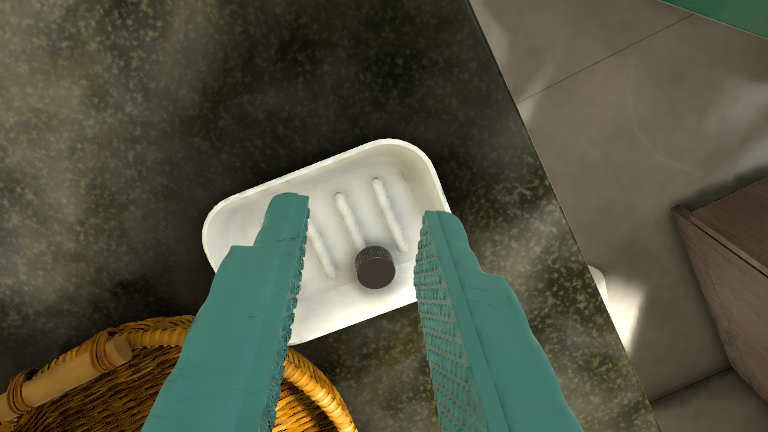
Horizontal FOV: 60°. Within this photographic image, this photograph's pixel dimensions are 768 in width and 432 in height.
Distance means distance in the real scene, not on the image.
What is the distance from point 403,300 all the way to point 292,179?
8.7 cm

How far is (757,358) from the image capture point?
3.806ft

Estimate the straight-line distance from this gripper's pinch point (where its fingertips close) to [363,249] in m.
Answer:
0.150

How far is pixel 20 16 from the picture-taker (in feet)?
1.057

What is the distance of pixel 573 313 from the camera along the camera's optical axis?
1.274ft

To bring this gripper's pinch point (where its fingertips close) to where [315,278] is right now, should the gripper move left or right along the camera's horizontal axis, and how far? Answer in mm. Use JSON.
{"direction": "left", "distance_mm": 31}

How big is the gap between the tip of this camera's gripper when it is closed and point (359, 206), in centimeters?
14.7

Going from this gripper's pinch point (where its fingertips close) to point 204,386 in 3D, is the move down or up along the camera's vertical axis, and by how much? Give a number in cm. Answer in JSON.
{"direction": "down", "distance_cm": 2.0}

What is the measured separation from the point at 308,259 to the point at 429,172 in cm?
8.4

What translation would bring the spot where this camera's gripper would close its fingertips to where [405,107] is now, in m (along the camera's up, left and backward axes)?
(0.063, -0.018, -0.136)

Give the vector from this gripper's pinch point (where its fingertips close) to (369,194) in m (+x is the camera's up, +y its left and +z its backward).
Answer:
(0.018, 0.001, -0.145)

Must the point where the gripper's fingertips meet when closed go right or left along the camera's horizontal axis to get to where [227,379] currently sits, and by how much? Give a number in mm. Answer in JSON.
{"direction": "left", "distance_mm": 18}

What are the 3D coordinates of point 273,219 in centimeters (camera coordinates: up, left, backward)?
(-0.1, 3.0, -17.9)

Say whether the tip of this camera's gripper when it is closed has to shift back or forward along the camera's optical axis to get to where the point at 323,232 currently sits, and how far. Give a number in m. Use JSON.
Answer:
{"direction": "forward", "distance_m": 0.151}

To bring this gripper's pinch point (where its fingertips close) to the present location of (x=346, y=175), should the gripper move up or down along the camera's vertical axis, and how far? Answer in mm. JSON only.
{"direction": "up", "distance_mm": 28}

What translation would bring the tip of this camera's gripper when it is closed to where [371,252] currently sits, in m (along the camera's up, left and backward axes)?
(-0.012, 0.000, -0.144)

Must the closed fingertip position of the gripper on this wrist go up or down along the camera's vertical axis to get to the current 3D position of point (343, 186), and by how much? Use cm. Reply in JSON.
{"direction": "up", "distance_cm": 2.2}

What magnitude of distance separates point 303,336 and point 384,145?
113mm

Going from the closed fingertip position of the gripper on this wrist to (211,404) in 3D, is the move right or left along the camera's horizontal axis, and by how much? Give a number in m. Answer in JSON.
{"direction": "left", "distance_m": 0.019}

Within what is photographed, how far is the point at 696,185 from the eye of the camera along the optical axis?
1.218 metres
